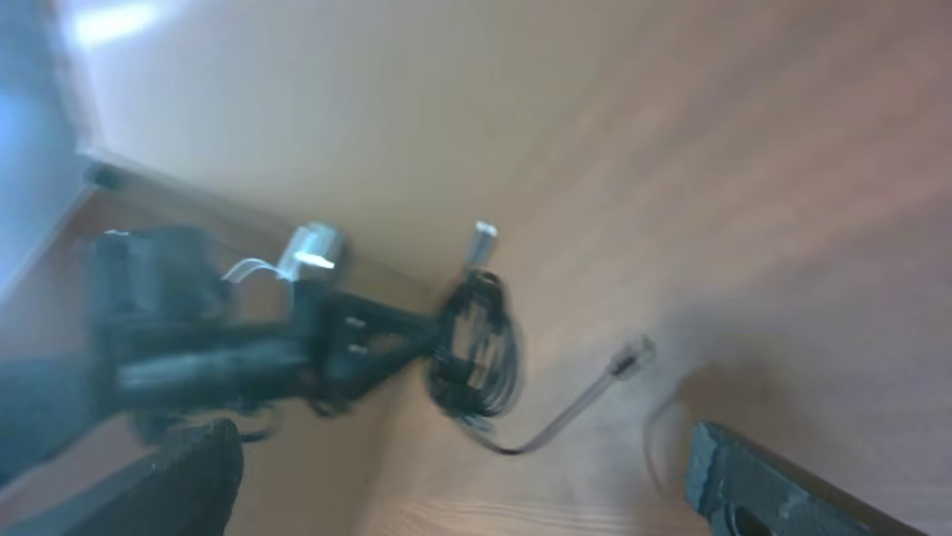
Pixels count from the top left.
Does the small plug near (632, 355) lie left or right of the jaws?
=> My answer: right.
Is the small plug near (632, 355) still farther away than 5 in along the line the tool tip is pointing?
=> Yes
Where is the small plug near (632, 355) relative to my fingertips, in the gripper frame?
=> It's 4.5 in right, 5.1 in down and 8.6 in forward in the gripper's frame.
